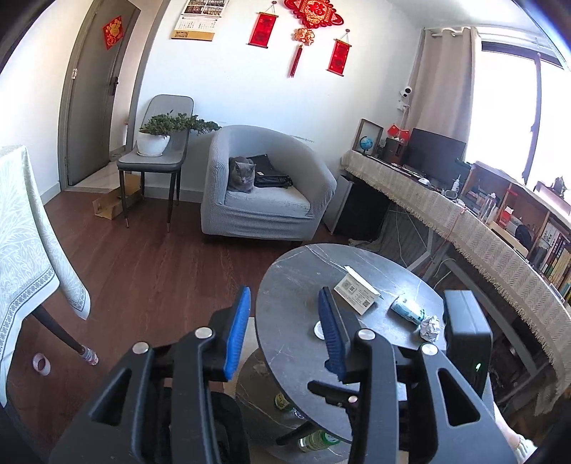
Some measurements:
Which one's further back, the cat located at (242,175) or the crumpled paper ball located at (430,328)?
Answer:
The cat
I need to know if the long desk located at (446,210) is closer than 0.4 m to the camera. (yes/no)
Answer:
No
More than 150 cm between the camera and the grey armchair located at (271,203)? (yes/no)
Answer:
No
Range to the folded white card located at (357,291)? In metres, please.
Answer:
About 0.369 m
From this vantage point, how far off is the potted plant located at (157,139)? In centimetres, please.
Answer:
About 102.2 cm
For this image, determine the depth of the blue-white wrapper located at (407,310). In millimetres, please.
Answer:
About 355 mm
